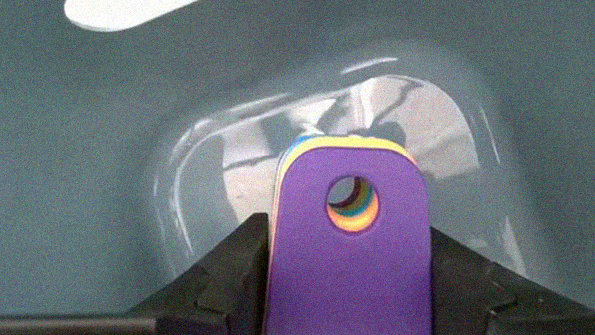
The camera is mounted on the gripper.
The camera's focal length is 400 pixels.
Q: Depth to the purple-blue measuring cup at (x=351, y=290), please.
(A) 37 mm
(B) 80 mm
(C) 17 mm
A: (B) 80 mm
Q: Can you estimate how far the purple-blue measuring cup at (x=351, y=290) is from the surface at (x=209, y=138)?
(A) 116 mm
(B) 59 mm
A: (A) 116 mm
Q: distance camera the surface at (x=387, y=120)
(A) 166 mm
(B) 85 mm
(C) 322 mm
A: (A) 166 mm
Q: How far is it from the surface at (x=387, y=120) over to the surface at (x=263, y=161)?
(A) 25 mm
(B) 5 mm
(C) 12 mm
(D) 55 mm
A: (D) 55 mm
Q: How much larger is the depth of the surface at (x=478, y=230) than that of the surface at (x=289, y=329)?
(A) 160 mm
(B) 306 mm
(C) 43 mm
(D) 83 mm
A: (D) 83 mm
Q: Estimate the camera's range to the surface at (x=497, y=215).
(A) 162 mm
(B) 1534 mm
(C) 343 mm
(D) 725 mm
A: (A) 162 mm
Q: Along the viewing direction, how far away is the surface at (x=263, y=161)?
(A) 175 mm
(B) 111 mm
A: (A) 175 mm
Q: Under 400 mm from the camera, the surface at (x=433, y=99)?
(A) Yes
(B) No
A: (A) Yes
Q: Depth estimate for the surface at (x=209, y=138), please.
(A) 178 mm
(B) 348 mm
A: (A) 178 mm
